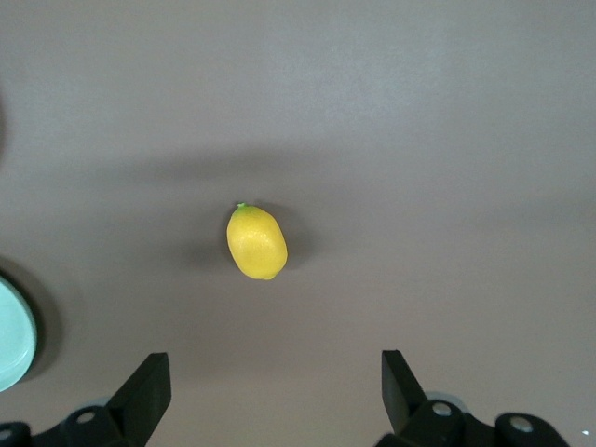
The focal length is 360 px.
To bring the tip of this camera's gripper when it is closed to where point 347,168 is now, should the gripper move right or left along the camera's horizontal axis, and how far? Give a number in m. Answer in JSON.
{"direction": "right", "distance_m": 0.066}

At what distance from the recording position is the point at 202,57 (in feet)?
1.27

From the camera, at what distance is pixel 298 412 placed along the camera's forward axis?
51.8cm

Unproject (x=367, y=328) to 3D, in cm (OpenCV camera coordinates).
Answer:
(9.0, 13.8, 48.0)

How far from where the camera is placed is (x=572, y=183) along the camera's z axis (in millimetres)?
429

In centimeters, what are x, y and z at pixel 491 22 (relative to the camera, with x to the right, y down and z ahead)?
(20.4, -21.5, 38.0)

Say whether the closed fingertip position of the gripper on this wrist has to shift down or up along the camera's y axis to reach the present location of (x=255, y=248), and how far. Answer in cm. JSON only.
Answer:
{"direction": "up", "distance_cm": 3.5}

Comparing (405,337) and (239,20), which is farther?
(405,337)

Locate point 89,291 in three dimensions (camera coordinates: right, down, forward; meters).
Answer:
(-0.272, 0.087, 0.462)

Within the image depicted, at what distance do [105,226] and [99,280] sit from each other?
74 mm

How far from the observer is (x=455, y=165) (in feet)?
1.38

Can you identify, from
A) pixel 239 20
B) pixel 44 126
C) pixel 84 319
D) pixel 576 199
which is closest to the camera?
pixel 239 20

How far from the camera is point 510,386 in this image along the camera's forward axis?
0.51 m

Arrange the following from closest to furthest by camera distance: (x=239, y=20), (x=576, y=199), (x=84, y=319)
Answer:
(x=239, y=20) → (x=576, y=199) → (x=84, y=319)

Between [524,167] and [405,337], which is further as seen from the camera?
[405,337]

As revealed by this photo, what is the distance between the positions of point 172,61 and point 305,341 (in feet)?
1.24

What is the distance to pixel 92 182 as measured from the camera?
1.388 feet

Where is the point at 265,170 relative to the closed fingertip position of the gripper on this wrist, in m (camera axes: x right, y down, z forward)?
(-0.029, -0.123, 0.258)

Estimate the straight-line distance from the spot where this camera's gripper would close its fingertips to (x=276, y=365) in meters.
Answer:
0.36

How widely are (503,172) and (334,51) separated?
0.24 metres

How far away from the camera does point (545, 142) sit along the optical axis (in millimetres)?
415

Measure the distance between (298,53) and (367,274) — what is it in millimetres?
272

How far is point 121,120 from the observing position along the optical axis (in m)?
0.40

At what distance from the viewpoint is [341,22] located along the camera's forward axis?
0.38 meters

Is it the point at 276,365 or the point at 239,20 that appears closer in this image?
the point at 239,20

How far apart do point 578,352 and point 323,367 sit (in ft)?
1.16

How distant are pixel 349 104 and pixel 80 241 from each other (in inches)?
14.36
